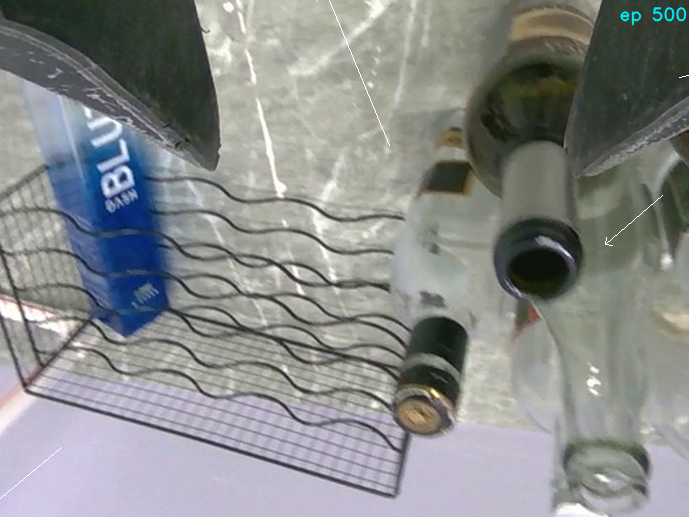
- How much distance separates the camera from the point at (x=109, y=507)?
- 65.2 cm
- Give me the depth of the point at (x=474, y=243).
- 31.8 cm
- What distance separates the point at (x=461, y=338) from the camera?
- 28.2 cm
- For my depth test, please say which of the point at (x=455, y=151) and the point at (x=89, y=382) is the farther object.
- The point at (x=89, y=382)
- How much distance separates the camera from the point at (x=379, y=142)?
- 50.0 cm
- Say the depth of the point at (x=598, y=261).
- 31.1 cm
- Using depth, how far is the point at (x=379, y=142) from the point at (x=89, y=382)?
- 54.4 cm
